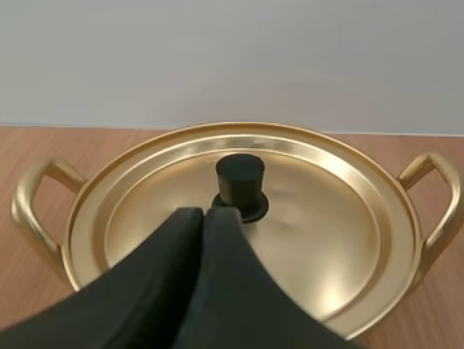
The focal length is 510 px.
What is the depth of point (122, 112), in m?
0.438
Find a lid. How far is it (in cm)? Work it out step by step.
Position in the image: (333, 228)
Endpoints: (84, 188), (418, 249)
Size in the image = √((418 − 84)² + (249 − 188)²) = 340 px
Physical size ≈ 16.7 cm
Depth = focal length × physical size / size in the image = 510 × 16.7 / 340 = 25.1 cm
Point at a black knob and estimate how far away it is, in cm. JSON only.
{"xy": [240, 172], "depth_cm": 23.6}
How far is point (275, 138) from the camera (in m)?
0.310
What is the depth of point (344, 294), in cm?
21.0
